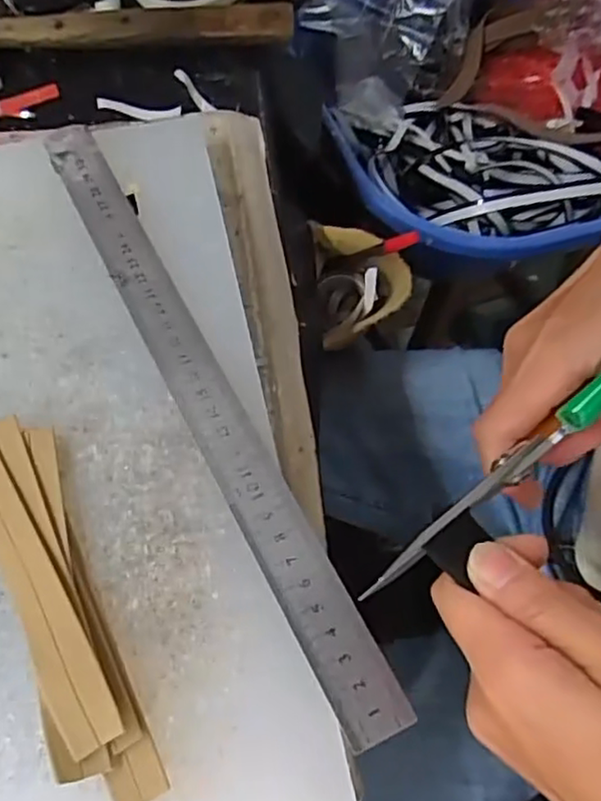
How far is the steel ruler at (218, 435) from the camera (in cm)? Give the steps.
Opposite edges: (76, 128), (387, 738)
True size ≈ 30.5 cm
Size in pixels = √((387 - 76)² + (738 - 128)²) = 685 px
Focal length ≈ 660 px
Distance = focal length × true size / size in pixels = 660 × 30.5 / 685 = 29.4 cm
